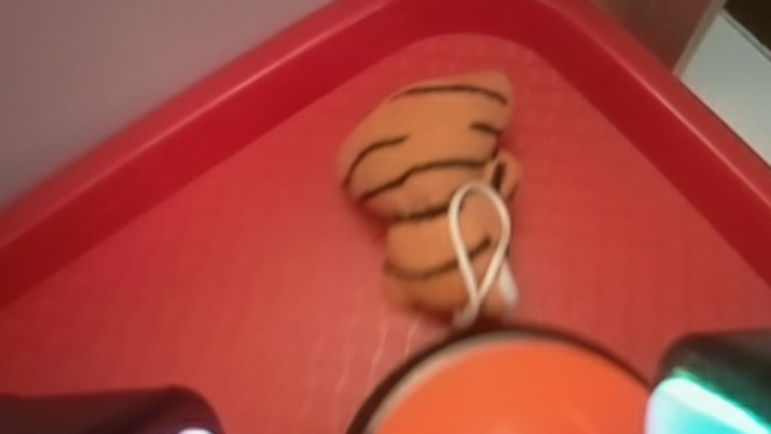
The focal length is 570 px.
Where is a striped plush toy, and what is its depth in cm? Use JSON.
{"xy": [425, 164], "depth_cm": 13.0}
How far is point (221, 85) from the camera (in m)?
0.159
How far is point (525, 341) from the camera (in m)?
0.121
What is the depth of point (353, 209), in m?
0.161
